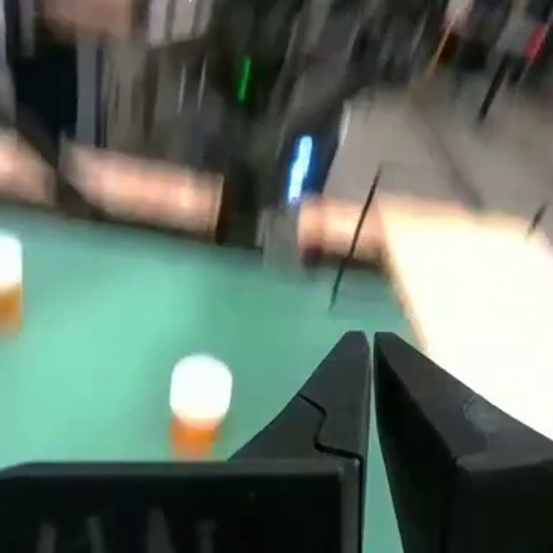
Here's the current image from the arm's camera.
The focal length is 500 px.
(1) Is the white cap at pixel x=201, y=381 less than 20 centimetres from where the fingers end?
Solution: no
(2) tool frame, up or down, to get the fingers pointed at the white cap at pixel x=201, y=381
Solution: down
